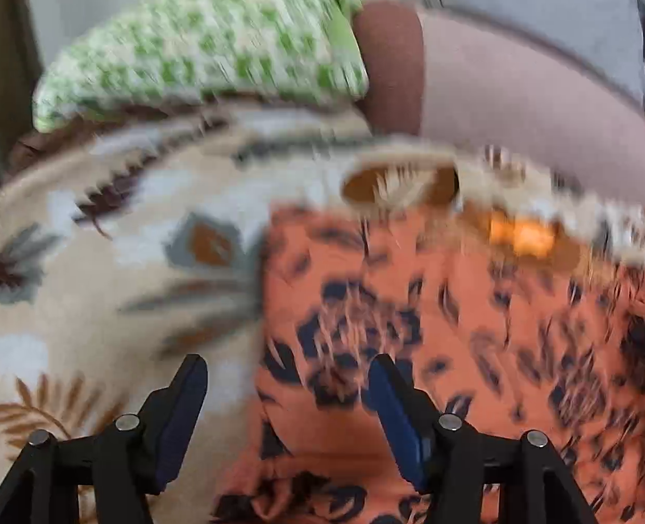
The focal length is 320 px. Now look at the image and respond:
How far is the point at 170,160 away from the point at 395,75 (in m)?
0.335

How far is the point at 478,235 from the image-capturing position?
0.254 m

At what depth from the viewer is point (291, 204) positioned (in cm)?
27.6

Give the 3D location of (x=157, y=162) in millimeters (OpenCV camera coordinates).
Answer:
(-175, -111, 300)

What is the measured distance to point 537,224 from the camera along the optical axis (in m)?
0.285

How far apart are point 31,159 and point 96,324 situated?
10.88 inches

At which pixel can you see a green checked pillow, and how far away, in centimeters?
[204,40], 31.0 centimeters

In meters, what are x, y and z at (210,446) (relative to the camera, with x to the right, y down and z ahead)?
(-0.055, 0.095, 0.137)

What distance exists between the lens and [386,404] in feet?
0.310

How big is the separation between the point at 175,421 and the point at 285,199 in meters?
0.231

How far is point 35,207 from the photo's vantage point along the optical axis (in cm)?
25.0

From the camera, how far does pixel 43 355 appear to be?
0.494 ft

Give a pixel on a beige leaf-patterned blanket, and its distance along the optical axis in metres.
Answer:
[90, 274], 0.204 metres

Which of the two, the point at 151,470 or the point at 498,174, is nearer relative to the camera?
the point at 151,470

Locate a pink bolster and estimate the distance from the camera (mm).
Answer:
(521, 92), 383 mm

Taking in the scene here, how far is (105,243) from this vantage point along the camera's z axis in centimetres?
22.8

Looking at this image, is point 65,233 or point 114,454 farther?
point 65,233

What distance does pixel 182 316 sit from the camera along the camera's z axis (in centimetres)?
18.9

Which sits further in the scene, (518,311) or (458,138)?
(458,138)

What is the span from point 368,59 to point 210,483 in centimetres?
52.1
